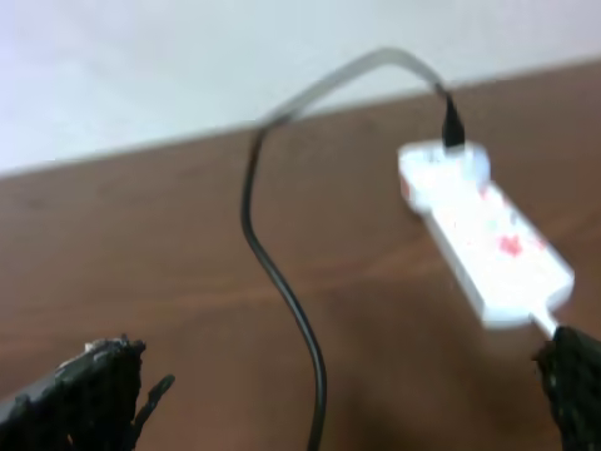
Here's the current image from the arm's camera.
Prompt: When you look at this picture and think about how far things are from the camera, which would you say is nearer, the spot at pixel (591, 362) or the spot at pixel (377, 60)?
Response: the spot at pixel (591, 362)

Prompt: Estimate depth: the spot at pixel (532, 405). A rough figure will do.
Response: 0.21 m

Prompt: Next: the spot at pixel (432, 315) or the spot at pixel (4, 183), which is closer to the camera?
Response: the spot at pixel (432, 315)

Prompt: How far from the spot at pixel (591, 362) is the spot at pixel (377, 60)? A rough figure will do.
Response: 0.54 m

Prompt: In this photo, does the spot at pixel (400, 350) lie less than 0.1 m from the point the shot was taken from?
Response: no

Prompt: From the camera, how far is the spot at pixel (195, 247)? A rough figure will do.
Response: 0.39 m

